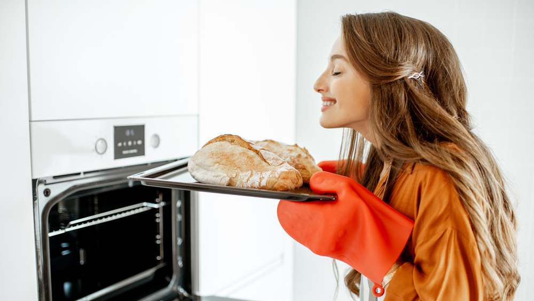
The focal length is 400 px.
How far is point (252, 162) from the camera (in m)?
0.825
